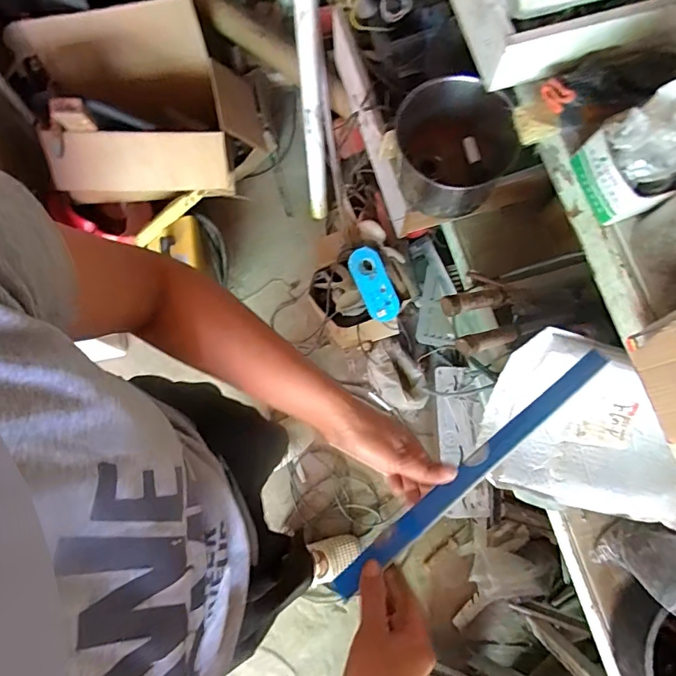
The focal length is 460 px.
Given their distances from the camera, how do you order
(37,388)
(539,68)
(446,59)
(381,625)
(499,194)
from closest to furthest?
1. (37,388)
2. (381,625)
3. (539,68)
4. (446,59)
5. (499,194)

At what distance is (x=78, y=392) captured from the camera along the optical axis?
0.715ft

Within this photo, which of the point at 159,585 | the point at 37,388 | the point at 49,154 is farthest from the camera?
the point at 49,154

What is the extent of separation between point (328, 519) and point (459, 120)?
1.044 meters

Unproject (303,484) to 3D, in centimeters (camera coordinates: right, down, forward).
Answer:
(-9.8, 41.4, 130.5)

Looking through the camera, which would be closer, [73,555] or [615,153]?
[73,555]

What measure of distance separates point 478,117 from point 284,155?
0.904 m

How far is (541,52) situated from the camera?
487 mm

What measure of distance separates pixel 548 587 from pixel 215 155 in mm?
1371

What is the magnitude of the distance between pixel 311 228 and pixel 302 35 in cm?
51.8

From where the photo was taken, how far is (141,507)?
247 millimetres

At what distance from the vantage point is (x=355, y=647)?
0.378 m

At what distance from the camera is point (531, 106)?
0.496m

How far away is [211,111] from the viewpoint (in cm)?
135.3

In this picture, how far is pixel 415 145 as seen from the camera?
821 millimetres

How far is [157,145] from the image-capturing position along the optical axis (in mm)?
1139

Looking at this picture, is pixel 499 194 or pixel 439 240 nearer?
pixel 499 194

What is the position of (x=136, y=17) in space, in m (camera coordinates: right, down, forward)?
(-0.498, -0.793, 1.141)

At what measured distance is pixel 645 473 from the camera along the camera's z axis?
2.182 feet

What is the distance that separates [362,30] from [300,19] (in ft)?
0.888

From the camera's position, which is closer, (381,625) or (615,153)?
(381,625)

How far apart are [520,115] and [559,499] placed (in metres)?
0.515

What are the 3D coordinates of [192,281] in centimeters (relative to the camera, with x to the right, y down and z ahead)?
(-12.1, -4.7, 38.4)
